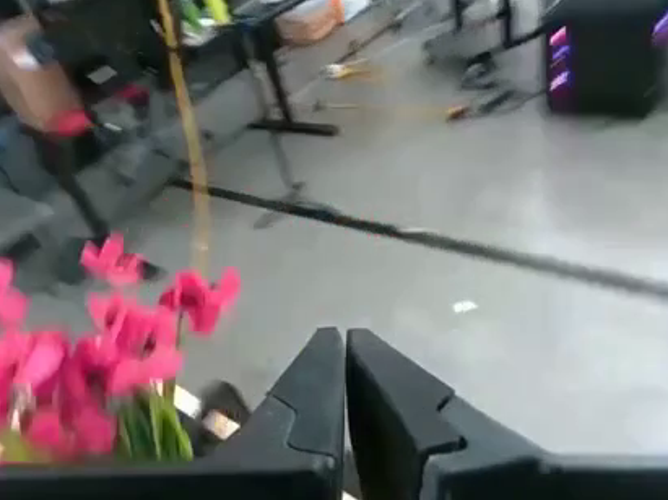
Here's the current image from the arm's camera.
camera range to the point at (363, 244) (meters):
2.27
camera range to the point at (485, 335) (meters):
1.74
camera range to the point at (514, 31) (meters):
3.25
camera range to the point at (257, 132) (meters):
3.48
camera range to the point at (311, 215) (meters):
2.55
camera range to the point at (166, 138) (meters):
3.48
